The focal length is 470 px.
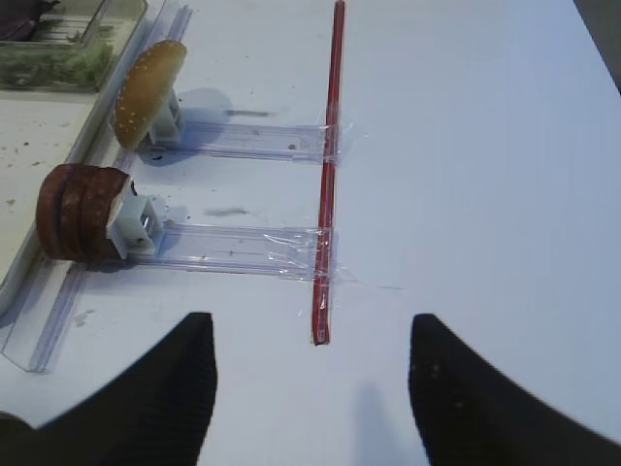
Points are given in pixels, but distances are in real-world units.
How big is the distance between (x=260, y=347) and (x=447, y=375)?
0.222 metres

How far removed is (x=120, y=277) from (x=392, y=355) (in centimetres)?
27.4

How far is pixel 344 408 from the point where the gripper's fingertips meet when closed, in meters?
0.175

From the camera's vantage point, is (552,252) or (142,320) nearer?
(142,320)

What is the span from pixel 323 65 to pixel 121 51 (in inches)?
7.43

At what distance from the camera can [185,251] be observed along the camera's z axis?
1.107 feet

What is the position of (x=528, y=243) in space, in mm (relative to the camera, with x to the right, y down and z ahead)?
(156, 18, 346)

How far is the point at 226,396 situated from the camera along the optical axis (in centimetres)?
8.8

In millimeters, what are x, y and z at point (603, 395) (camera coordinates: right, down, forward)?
(171, 105, 282)

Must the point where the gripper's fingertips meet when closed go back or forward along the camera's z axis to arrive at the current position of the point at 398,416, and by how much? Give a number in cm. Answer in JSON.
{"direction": "back", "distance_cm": 3.1}

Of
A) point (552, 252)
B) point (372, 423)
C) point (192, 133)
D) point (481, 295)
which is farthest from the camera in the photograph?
point (192, 133)

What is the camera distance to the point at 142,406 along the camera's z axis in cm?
7.5

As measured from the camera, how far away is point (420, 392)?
0.081 metres

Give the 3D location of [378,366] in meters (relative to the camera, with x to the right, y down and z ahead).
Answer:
(0.014, 0.032, 0.103)

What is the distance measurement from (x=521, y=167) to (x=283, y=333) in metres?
0.239

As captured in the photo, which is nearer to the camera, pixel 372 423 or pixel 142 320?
pixel 372 423

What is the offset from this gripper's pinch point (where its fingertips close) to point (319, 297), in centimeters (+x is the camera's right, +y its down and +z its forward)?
(0.5, 2.0, 19.9)

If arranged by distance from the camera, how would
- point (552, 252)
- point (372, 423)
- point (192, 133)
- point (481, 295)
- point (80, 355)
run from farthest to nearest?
point (192, 133) → point (552, 252) → point (481, 295) → point (80, 355) → point (372, 423)

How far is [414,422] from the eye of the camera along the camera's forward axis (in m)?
0.075

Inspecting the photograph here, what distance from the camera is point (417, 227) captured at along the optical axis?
1.159ft

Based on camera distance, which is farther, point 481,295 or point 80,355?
point 481,295

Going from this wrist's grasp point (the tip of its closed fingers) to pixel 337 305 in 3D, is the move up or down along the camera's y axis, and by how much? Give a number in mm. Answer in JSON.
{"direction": "down", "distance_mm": 25}

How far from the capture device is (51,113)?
41.7cm

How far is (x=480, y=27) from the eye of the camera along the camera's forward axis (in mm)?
512

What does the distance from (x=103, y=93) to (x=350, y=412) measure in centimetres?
32.5

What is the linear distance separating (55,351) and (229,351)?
0.820ft

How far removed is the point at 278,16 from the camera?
518 millimetres
